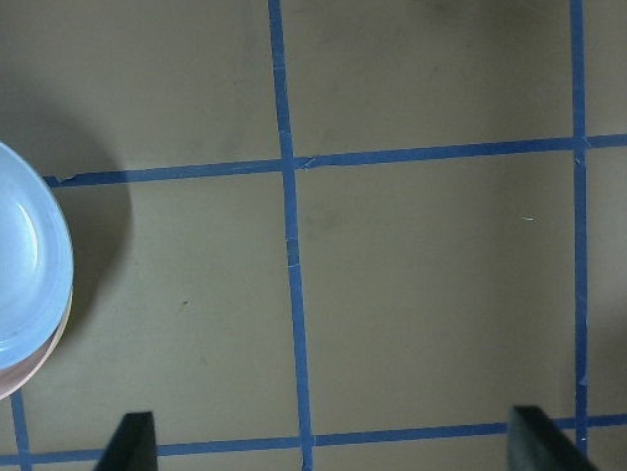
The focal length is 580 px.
the surface at <83, 313> depth:
48 cm
the surface at <98, 393> depth (from camera):
49 cm
sensor-to-surface at <327, 8> distance:
46 cm
range to the surface at <75, 41>:
45 cm
spatial distance the surface at <318, 255> to the surface at <83, 313>:
21 cm
depth at the surface at <318, 255>:
48 cm
